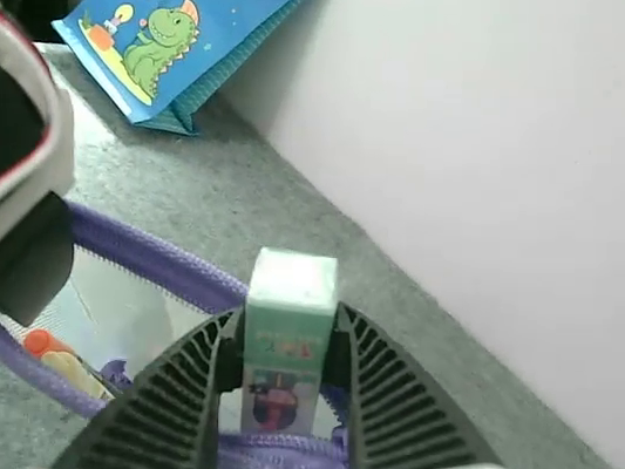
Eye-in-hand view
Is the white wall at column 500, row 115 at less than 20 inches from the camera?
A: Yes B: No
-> A
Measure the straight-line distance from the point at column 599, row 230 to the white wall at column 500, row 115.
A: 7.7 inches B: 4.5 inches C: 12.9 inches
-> B
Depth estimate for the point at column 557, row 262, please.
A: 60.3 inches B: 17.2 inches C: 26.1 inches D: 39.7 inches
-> B
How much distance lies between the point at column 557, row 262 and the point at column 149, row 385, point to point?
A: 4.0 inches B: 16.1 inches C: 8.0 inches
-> B
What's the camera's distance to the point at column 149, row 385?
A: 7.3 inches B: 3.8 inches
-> B
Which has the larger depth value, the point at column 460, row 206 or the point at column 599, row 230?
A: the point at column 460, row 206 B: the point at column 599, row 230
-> A
